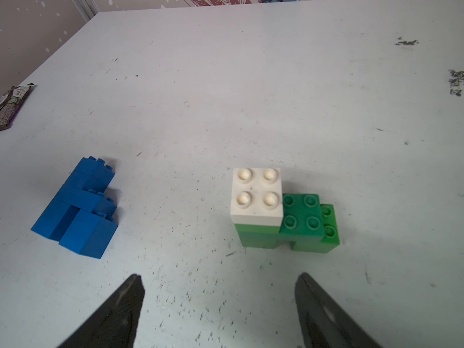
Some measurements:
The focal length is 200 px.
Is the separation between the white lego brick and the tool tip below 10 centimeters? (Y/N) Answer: Y
